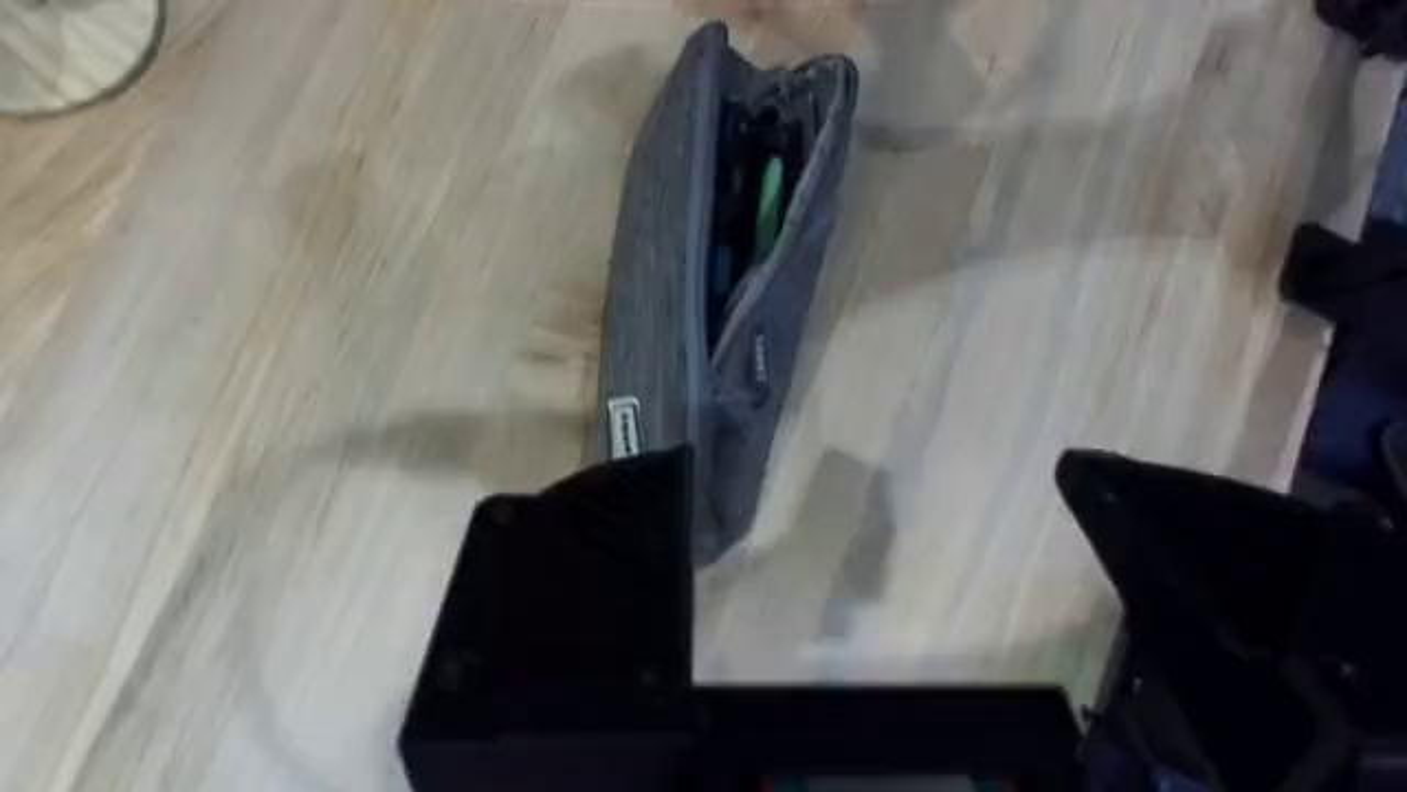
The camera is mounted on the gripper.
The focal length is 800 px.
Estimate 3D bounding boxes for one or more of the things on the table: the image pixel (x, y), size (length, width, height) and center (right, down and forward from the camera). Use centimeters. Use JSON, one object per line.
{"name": "gray pencil case", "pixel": [726, 218], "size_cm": [21.9, 8.9, 8.5], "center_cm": [0.4, -4.4, 34.7]}

